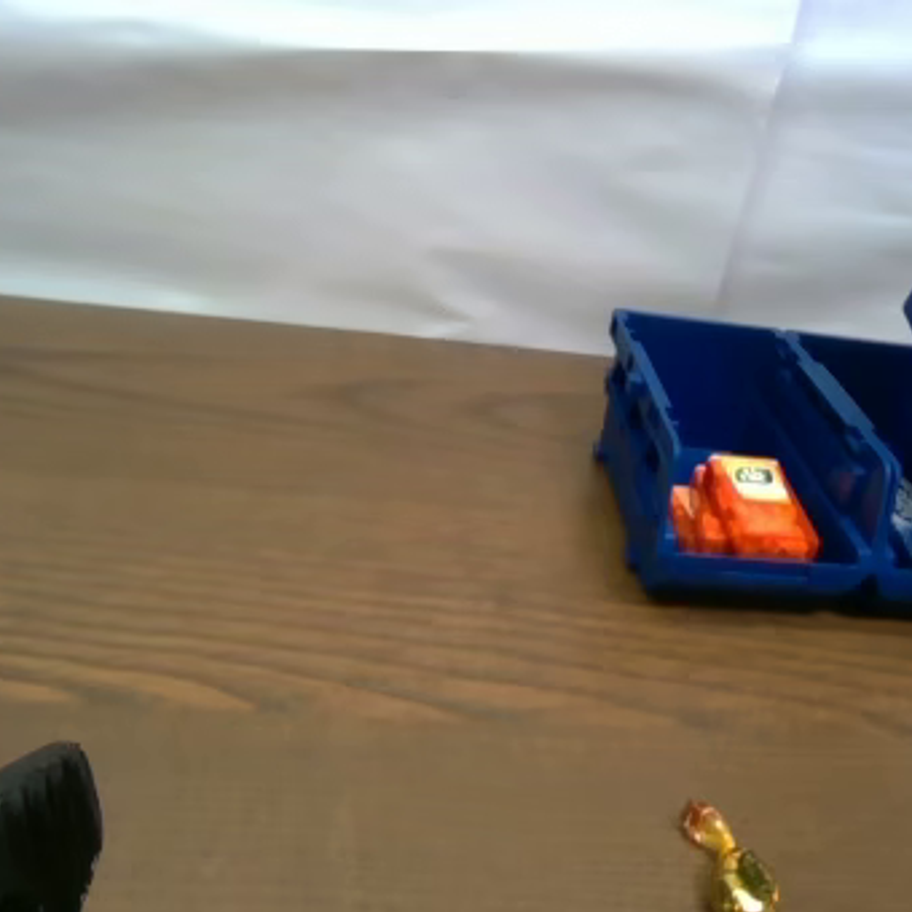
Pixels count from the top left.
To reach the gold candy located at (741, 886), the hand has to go right.
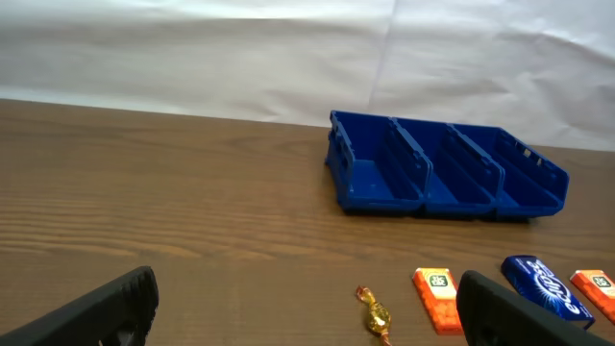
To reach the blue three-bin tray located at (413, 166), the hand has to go right.
